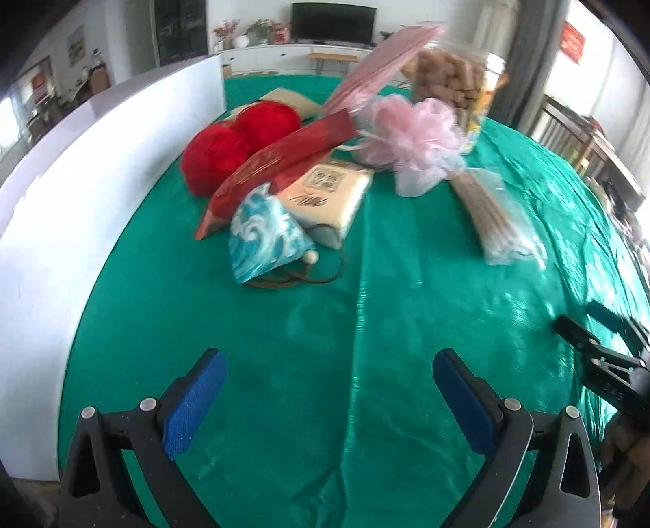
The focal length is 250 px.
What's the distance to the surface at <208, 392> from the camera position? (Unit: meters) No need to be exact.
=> Looks like 0.09 m.
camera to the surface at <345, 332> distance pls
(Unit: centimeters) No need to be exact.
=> The surface at <345, 332> sits about 13 cm away.
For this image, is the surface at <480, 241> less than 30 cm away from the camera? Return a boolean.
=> True
